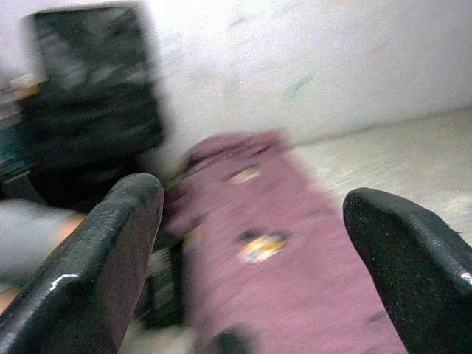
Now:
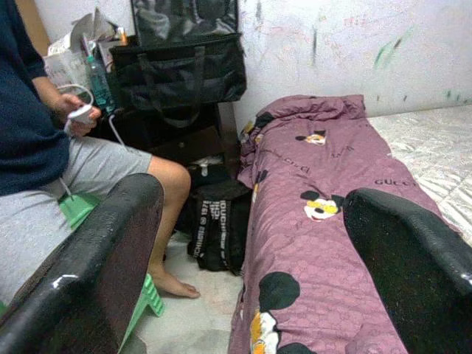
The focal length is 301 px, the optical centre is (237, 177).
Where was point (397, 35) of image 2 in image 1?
[307, 72]
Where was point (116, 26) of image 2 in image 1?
[21, 73]
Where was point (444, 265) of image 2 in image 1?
on the gripper
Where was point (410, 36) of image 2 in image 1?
[318, 73]
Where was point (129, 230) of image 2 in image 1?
on the gripper
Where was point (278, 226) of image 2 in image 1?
[221, 272]
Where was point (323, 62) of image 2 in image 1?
[244, 99]
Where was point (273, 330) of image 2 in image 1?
out of view
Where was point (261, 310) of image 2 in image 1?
out of view
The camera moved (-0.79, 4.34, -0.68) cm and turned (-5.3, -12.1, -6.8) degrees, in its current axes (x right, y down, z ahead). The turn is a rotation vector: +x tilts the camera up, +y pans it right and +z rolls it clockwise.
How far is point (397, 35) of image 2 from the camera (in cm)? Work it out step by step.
Same point in image 1: (307, 72)
Lens distortion: small
Corrected for the turn = (307, 72) rotated by (5.3, 12.1, 6.8) degrees = (399, 44)
Parallax in y = 44 - 35 = 9 px, too small to triangulate
Depth: about 114.7 cm
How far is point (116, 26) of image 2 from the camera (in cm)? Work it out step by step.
Same point in image 1: (21, 73)
Lens distortion: small
Corrected for the turn = (21, 73) rotated by (5.3, 12.1, 6.8) degrees = (113, 35)
Parallax in y = 35 - 26 = 9 px, too small to triangulate
Depth: about 119.3 cm
